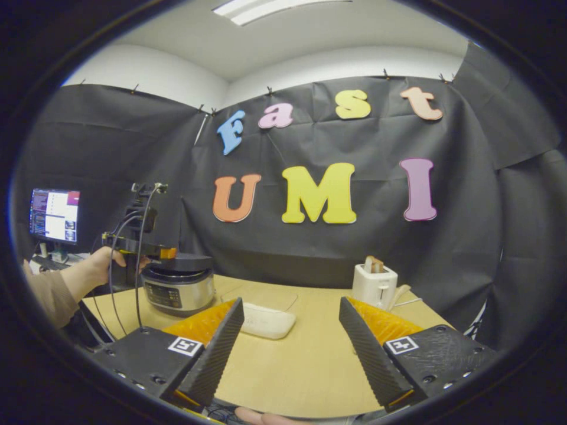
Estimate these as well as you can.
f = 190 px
[INFO] the surface at (199,98) / the surface at (319,141) distance (millimetres): 1593
[INFO] sensor-to-surface at (247,107) distance (millimetres): 1258
[INFO] the surface at (337,209) camera range (millimetres): 833
[INFO] viewer distance to the surface at (204,157) (millimetres): 1315
[INFO] estimated depth of the surface at (319,141) (millimetres): 938
[INFO] the surface at (349,357) depth from viewpoint (millimetres): 291
[INFO] the surface at (199,98) camera distance (millimetres): 1593
